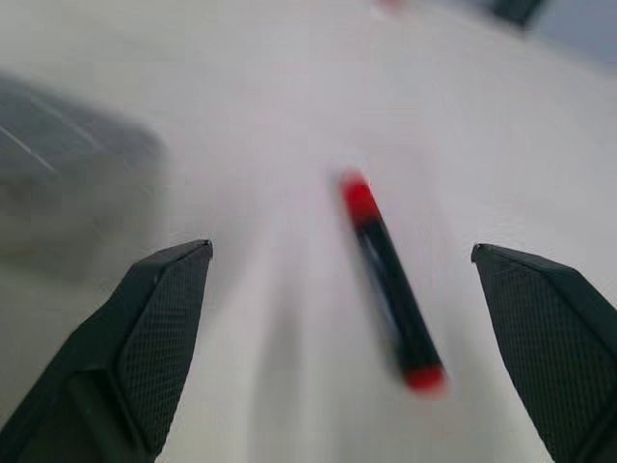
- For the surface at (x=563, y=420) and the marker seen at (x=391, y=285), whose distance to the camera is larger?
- The marker seen at (x=391, y=285), it's more distant.
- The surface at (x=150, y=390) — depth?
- It's roughly 6.6 centimetres from the lens.
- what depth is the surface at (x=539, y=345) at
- The camera is 7.3 centimetres from the surface at (x=539, y=345).
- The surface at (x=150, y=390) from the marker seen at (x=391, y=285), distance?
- Roughly 15.0 centimetres.
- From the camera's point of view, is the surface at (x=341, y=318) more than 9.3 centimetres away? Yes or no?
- yes
